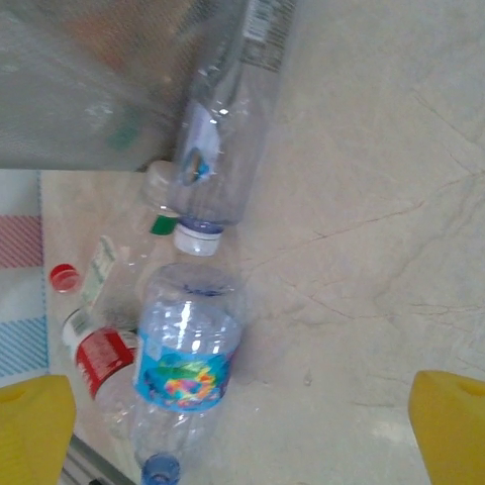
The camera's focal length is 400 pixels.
> Please say whether the blue-labelled bottle @ <190, 330> lies to the right of the robot's hand.
Nope.
> After going 12 inches forward, am I still short of the blue-labelled bottle @ <190, 330>?
Nope.
